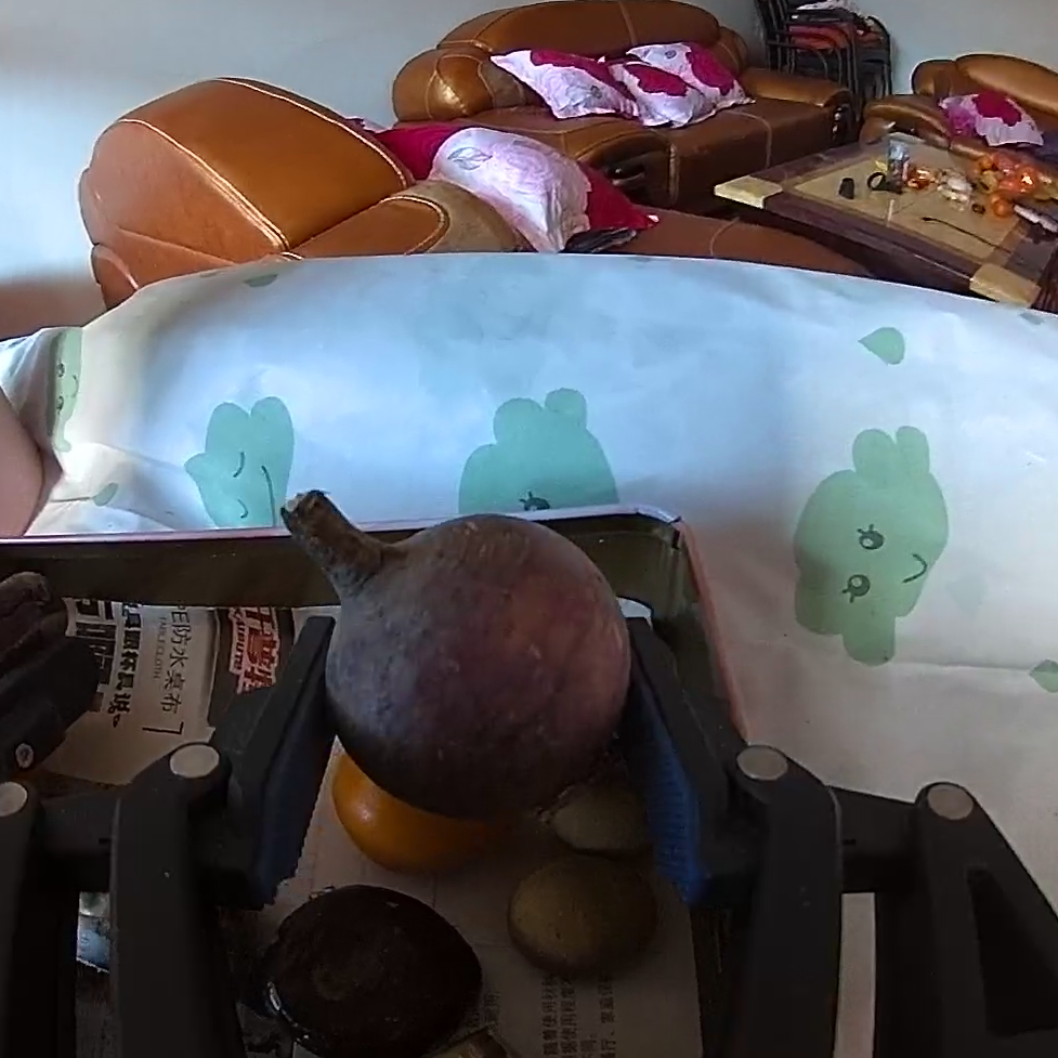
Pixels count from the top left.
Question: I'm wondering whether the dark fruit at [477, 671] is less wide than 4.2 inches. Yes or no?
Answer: yes

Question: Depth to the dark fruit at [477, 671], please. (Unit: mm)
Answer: Around 85 millimetres.

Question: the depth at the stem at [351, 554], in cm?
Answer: Roughly 9.3 centimetres.

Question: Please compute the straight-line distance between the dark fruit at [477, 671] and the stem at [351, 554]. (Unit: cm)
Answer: I'd say 2.4 centimetres.

